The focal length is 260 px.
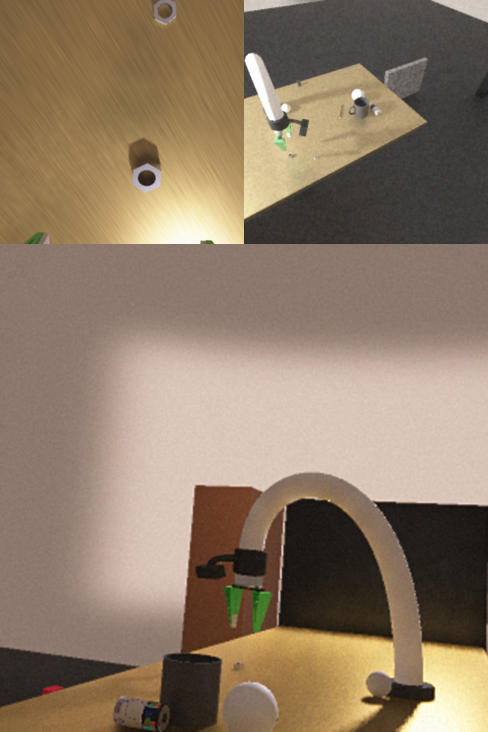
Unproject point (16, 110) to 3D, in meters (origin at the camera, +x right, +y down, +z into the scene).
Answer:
(-0.072, -0.008, 0.186)

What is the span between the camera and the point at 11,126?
7.45 inches

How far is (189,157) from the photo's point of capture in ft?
0.597

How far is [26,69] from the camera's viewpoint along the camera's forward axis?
177 millimetres

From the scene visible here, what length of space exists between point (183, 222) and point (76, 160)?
0.093 m

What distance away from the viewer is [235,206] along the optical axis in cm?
18.8

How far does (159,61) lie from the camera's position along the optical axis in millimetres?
167

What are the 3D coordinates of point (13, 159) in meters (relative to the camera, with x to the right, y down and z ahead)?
(-0.078, 0.027, 0.196)

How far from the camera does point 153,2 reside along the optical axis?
6.22 inches

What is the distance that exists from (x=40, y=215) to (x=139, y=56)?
140 millimetres

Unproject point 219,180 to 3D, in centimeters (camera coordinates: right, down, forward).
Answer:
(7.1, 4.3, 18.4)

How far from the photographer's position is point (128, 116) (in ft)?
0.586

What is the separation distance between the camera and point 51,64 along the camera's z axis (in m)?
0.175

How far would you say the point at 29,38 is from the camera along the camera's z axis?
0.564 ft
